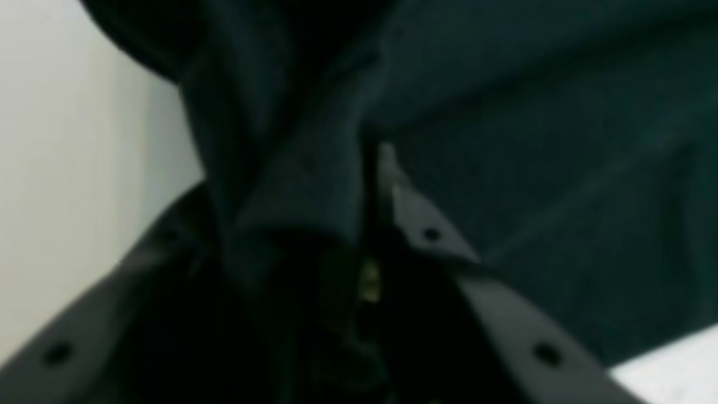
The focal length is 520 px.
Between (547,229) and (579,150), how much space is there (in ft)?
0.086

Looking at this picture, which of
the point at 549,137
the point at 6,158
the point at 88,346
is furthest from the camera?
the point at 549,137

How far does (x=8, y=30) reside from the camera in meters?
0.113

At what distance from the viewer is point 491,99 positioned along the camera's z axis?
0.157m

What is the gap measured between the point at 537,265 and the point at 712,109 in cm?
8.2

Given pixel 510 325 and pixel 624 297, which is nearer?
pixel 510 325

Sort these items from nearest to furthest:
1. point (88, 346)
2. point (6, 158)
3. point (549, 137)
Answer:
point (88, 346), point (6, 158), point (549, 137)

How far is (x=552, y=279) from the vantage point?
0.166 meters

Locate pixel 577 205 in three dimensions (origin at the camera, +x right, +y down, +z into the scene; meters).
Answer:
(0.067, 0.001, 0.166)

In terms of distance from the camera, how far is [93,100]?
4.78 inches

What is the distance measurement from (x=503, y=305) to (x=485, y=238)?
0.084 metres

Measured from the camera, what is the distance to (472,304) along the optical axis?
7.2 cm

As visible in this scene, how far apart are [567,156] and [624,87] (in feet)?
0.099

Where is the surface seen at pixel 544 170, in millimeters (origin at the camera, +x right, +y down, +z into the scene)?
(55, -10, 160)

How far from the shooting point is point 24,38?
0.375 ft

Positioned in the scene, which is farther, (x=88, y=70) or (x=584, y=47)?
(x=584, y=47)

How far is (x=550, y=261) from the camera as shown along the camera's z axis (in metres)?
0.165

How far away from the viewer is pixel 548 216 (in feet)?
0.532

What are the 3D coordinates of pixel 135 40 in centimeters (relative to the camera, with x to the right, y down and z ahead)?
(-5.3, -3.8, 11.6)

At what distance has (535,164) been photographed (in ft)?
0.522

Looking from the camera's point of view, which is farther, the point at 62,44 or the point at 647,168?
the point at 647,168

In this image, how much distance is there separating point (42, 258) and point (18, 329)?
19 millimetres

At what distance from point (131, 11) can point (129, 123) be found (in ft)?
0.090
